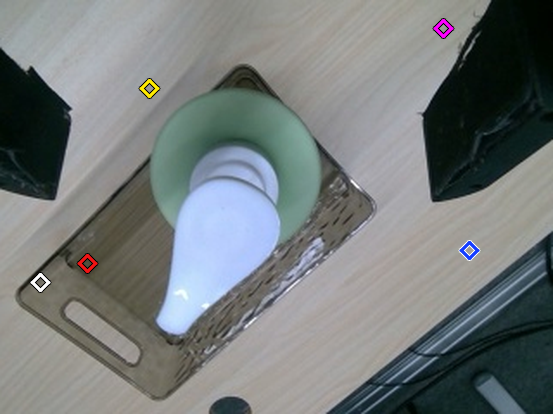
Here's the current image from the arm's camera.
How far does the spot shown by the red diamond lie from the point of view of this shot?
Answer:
37.3 centimeters
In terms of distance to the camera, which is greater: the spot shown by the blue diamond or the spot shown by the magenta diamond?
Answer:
the spot shown by the blue diamond
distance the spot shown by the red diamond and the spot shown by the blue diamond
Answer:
39.7 centimeters
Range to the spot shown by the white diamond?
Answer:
32.4 centimeters
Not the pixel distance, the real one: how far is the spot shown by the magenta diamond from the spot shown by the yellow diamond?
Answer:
27.1 centimeters
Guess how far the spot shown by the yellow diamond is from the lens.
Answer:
33.5 centimeters
